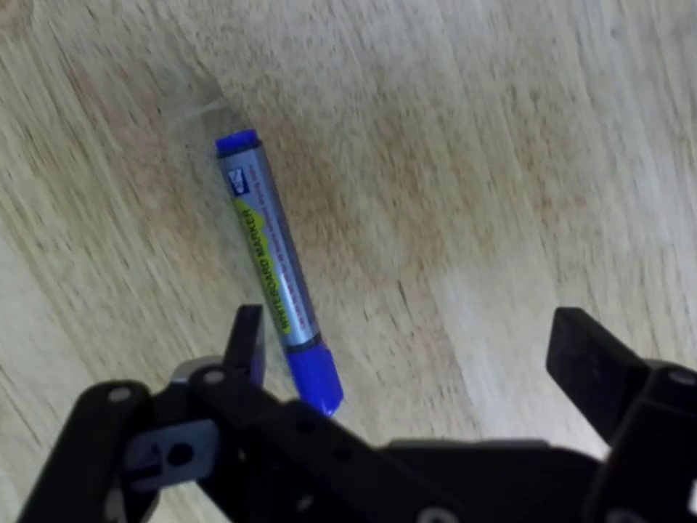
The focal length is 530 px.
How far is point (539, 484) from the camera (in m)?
0.087
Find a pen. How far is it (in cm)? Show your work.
Pixel: (278, 261)
Edge pixels: (261, 281), (300, 268)
Span in pixels = sqrt((300 - 261)**2 + (281 - 268)**2) = 41 px
Physical span ~ 1.7 cm
Distance from the camera = focal length * physical span / span in pixels = 530 * 1.7 / 41 = 22.0 cm
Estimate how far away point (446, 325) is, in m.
0.240
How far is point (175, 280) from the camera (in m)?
0.238
